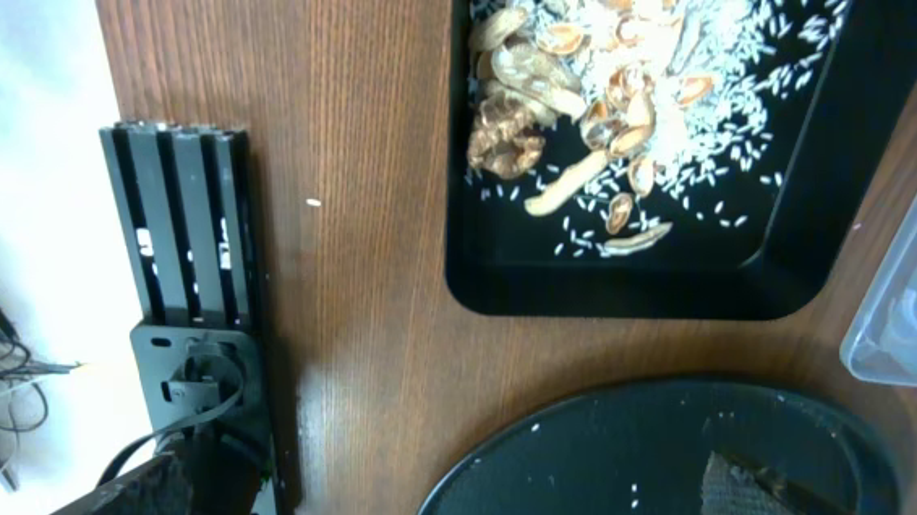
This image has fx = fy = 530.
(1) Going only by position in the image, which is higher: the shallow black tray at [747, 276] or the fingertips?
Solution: The shallow black tray at [747, 276] is higher in the image.
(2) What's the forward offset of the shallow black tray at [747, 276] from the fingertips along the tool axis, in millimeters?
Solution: Estimated 195 millimeters.
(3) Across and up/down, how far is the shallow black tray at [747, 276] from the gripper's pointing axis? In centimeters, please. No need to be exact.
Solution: Go 16 centimeters right and 5 centimeters down.
